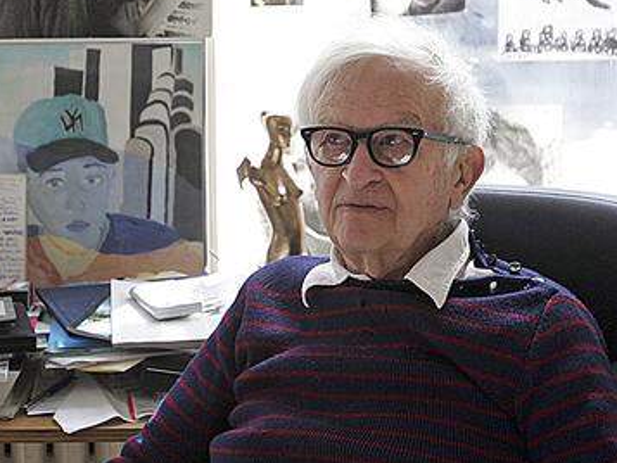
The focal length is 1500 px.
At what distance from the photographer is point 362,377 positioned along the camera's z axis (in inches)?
66.2

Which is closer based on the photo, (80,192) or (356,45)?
(356,45)

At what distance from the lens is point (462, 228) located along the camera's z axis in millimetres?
1750

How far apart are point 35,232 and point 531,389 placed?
1.11 meters

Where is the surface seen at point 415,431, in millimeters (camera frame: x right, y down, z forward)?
(116, 216, 1628)

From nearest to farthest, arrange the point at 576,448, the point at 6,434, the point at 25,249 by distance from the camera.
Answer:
1. the point at 576,448
2. the point at 6,434
3. the point at 25,249

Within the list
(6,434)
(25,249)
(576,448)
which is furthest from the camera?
(25,249)

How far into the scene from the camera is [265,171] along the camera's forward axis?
2.38 meters

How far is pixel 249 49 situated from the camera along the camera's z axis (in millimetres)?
2576

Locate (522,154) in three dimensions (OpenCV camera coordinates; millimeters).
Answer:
(376, -135, 2625)

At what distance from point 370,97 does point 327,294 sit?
245 millimetres

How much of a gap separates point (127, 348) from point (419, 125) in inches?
25.3

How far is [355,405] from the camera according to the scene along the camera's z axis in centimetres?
167

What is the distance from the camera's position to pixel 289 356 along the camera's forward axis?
5.72 feet

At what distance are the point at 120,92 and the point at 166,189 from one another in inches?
6.9

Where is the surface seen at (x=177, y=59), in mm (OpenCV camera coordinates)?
(-216, -283, 2452)

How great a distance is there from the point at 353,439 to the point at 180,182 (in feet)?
2.98

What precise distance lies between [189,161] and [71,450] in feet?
1.65

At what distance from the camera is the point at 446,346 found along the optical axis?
5.43 ft

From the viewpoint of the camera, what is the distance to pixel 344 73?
170cm

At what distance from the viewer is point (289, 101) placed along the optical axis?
2.60 meters

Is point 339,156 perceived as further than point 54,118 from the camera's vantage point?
No

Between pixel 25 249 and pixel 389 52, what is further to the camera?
pixel 25 249
